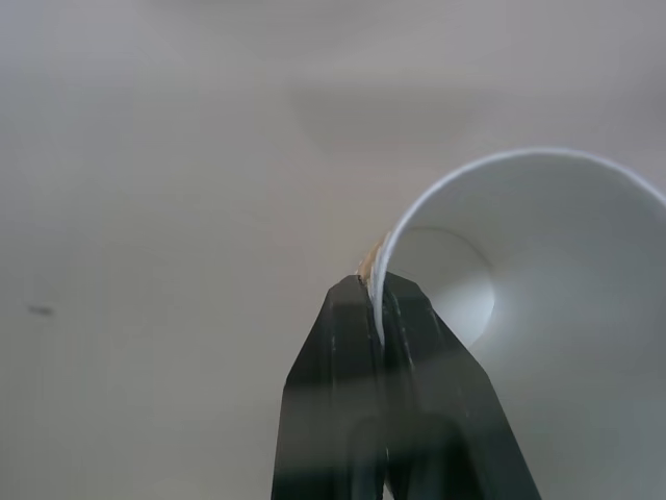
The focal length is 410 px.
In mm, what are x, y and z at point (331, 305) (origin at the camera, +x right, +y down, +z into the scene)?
(1, 10, 75)

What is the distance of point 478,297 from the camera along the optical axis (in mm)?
146

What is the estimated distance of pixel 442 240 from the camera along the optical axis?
143mm

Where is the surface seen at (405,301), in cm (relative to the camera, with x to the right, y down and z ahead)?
(1.4, 0.9, 7.4)

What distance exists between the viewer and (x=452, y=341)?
68mm

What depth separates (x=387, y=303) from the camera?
0.247 ft

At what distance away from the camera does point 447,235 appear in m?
0.143

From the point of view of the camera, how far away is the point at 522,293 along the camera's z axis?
0.440ft

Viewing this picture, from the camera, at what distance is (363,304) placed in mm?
75

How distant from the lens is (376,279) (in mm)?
80

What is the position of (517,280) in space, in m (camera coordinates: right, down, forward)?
(0.063, 0.010, 0.135)

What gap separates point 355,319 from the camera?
0.235ft
